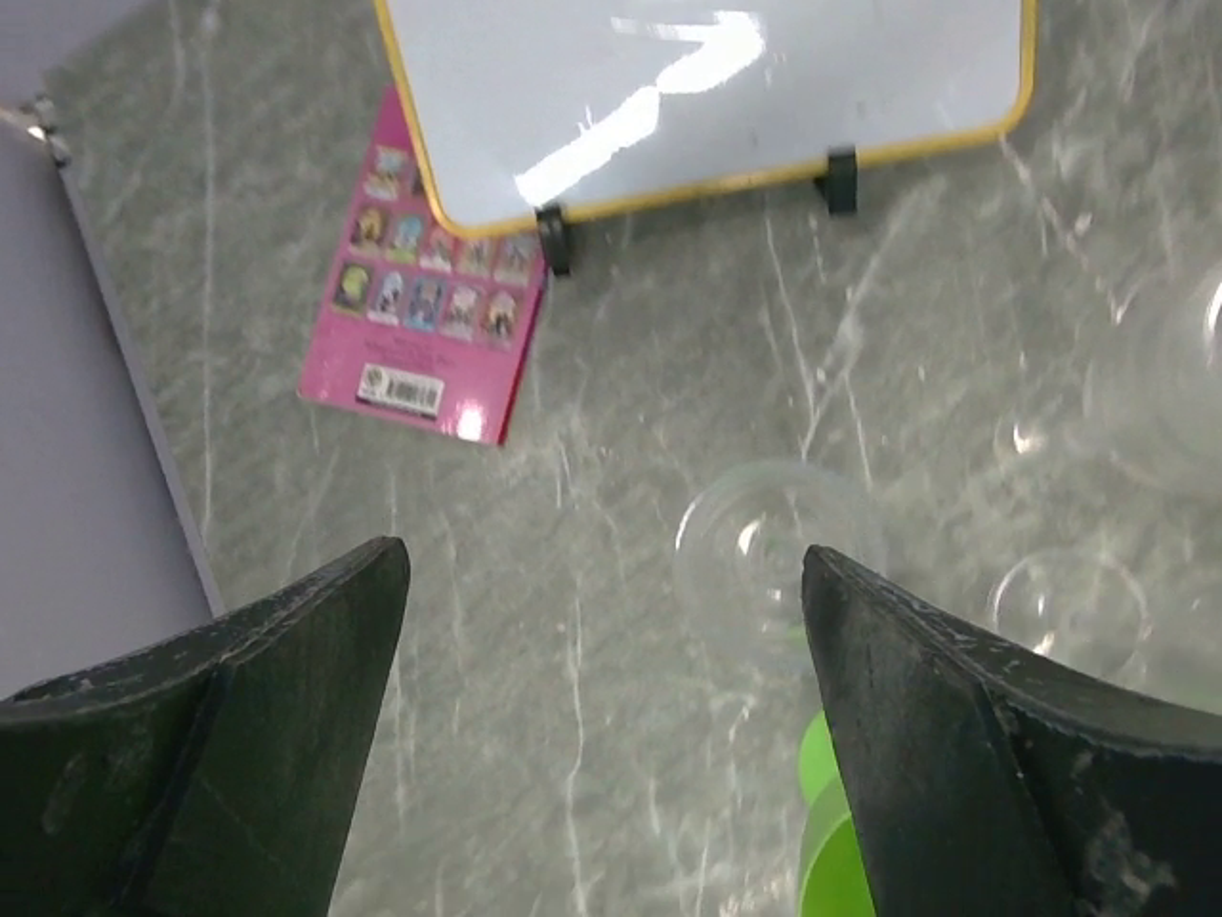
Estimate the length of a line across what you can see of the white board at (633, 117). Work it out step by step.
Physical size: about 29.7 cm
Opposite edges: (407, 117), (1018, 117)
Size in pixels = 1018 - 407 = 611 px
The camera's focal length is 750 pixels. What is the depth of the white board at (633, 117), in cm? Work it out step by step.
Distance from the camera = focal length * physical size / size in pixels = 750 * 29.7 / 611 = 36.5 cm
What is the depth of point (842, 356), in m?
0.382
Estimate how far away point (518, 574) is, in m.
0.407
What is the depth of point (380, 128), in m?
0.451
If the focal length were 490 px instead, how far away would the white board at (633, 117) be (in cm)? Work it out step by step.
Distance from the camera = focal length * physical size / size in pixels = 490 * 29.7 / 611 = 23.8 cm
